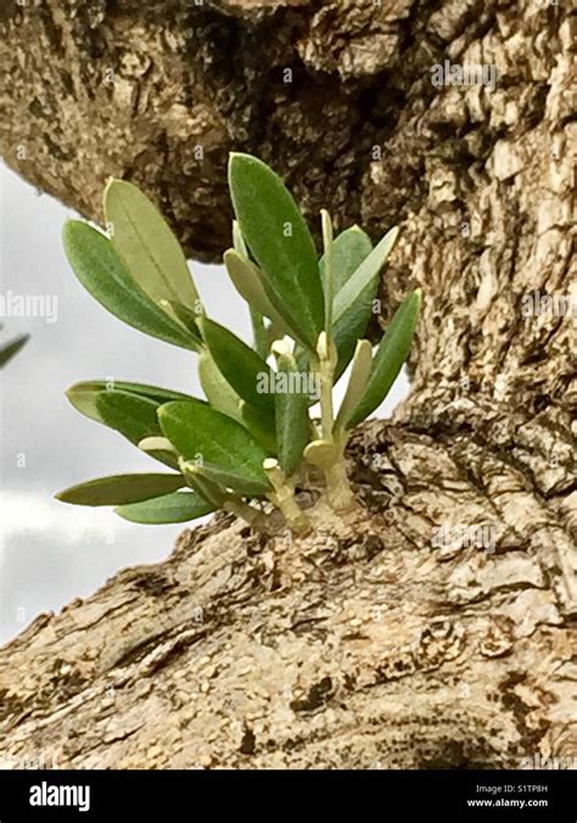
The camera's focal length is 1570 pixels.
**Question:** narrower than 200 millimetres, the young sprout? Return a boolean.
**Answer:** true

**Question:** Measure the straight-line distance from the young sprout seen at (240, 373) to the pale green stem seen at (285, 497). Report lengths in mm.
**Answer:** ~28 millimetres

**Question:** How wide does the green leaf seen at (278, 244) measure (mm)?
**Answer:** ~13 millimetres

**Question:** Looking at the pale green stem seen at (285, 497), how wide is it (mm)?
**Answer:** ~5 millimetres

**Question:** Which measures more along its longest side: the green leaf seen at (278, 244) or the pale green stem seen at (285, 497)?
**Answer:** the green leaf

